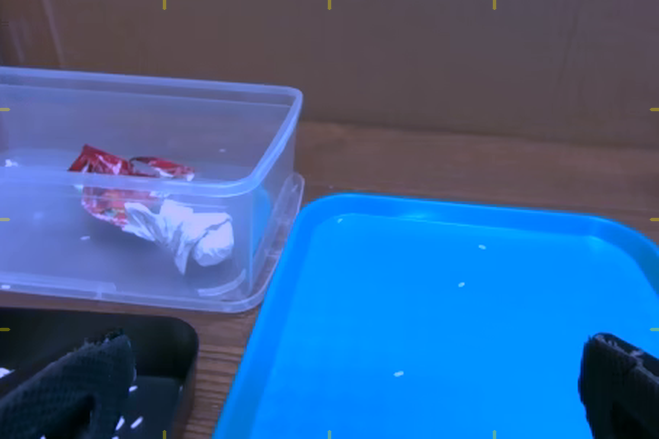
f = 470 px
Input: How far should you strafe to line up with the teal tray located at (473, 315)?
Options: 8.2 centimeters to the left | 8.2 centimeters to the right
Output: 8.2 centimeters to the right
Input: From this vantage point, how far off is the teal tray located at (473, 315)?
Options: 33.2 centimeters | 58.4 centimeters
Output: 33.2 centimeters
